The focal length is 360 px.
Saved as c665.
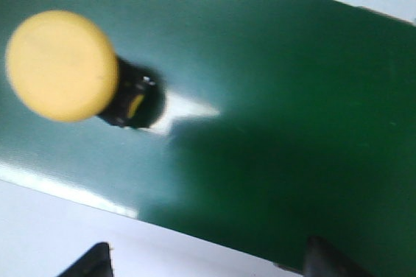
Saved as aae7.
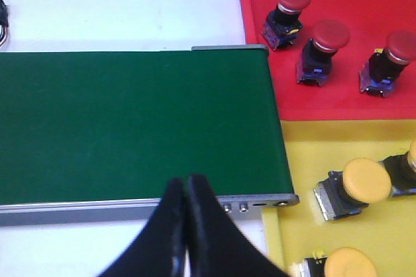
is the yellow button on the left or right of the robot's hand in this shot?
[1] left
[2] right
2
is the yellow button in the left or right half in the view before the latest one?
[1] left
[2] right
1
